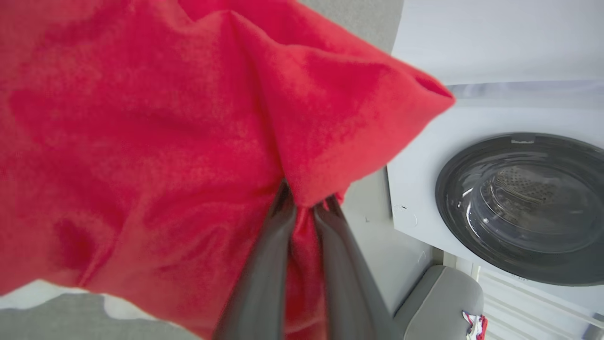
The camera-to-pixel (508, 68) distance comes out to 520 mm.
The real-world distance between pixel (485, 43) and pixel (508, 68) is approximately 79 mm.
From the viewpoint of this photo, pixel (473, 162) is 613 mm away.
